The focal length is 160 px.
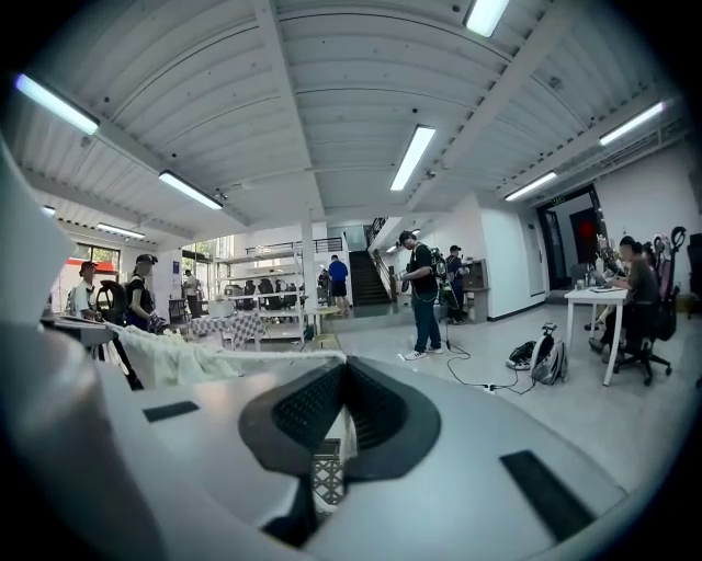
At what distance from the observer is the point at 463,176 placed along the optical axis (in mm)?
2471

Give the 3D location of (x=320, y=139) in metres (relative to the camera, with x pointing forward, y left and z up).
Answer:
(1.703, 0.345, 1.711)

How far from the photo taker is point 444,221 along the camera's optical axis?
3.953 meters

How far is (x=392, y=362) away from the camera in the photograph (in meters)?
2.027

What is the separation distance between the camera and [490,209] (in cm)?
286.4

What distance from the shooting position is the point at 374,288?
4.952 metres

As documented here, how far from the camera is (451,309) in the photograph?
3327mm

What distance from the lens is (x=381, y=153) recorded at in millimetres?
2036

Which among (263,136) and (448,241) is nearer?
(263,136)

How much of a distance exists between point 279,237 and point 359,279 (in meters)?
3.017

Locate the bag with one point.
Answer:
(177, 356)

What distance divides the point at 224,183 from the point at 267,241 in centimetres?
319.4

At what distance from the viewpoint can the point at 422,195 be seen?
2.948 metres

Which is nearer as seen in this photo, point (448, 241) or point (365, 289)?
point (448, 241)

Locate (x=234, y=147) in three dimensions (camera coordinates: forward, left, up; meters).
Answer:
(1.504, 1.432, 1.622)

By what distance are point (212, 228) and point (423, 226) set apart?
608.0 cm

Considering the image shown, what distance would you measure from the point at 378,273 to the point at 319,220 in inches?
94.38

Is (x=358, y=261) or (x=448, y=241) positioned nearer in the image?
(x=448, y=241)
